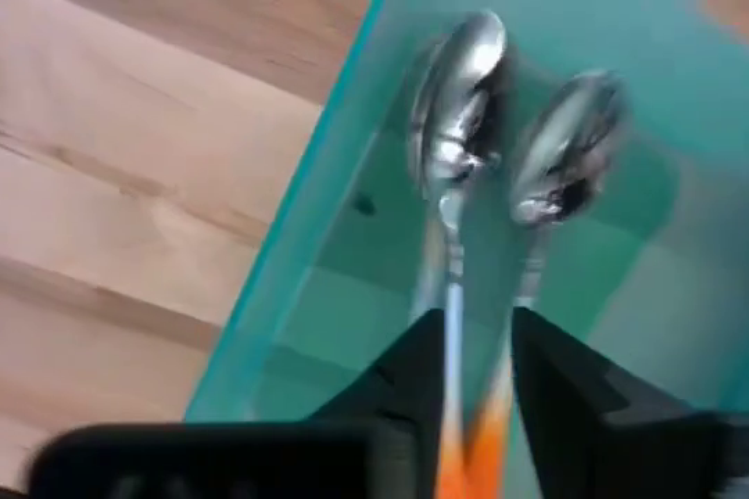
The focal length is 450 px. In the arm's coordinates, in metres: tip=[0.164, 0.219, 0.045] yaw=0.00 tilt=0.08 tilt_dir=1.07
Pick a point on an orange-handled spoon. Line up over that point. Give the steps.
Orange-handled spoon: at (459, 83)
Going straight down, the gripper lands at: (461, 254)
Offset right in the image: about -0.002 m
Offset up in the image: about 0.059 m
Image right, in the arm's axes = (cos(yaw), sin(yaw)) = (cos(0.00), sin(0.00)) = (1.000, 0.000)
Image up, in the arm's axes = (-sin(yaw), cos(yaw)) = (0.000, 1.000)
Move = offset right * image right + offset up * image up = -0.002 * (1.000, 0.000) + 0.059 * (0.000, 1.000) = (-0.002, 0.059) m
Goal = tip + move = (0.164, 0.219) + (-0.002, 0.059) = (0.162, 0.278) m
Length of the move = sqrt((-0.002)^2 + 0.059^2) = 0.059 m
Lined up before the move (within 0.02 m)? 0.059 >= 0.02, so no
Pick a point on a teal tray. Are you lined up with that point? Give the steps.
Teal tray: at (638, 277)
Going straight down, the gripper lands at: (461, 254)
Offset right in the image: about 0.072 m
Offset up in the image: about -0.013 m
Image right, in the arm's axes = (cos(yaw), sin(yaw)) = (cos(0.00), sin(0.00)) = (1.000, 0.000)
Image up, in the arm's axes = (-sin(yaw), cos(yaw)) = (0.000, 1.000)
Move = offset right * image right + offset up * image up = 0.072 * (1.000, 0.000) + (-0.013) * (0.000, 1.000) = (0.072, -0.013) m
Goal = tip + move = (0.164, 0.219) + (0.072, -0.013) = (0.236, 0.206) m
Length of the move = sqrt(0.072^2 + (-0.013)^2) = 0.073 m
Lined up (within 0.02 m)? 0.073 >= 0.02, so no
